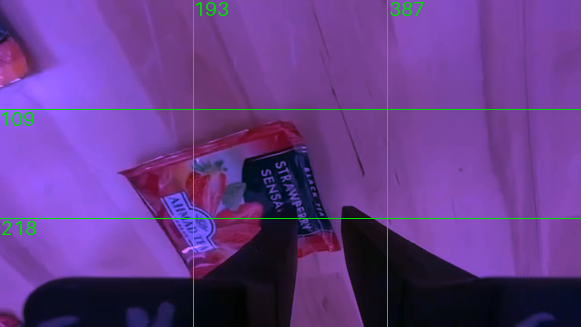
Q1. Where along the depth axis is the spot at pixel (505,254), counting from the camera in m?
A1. Approx. 0.128 m.

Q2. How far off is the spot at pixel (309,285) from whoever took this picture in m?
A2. Approx. 0.147 m.

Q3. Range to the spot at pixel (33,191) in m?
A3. Approx. 0.136 m.

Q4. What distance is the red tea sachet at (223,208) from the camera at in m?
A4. Approx. 0.123 m.

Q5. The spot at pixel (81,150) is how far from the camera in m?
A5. Approx. 0.123 m.

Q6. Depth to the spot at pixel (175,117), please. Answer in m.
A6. Approx. 0.112 m.

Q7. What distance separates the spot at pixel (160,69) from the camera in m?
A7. Approx. 0.104 m.

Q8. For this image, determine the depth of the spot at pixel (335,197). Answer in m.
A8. Approx. 0.122 m.

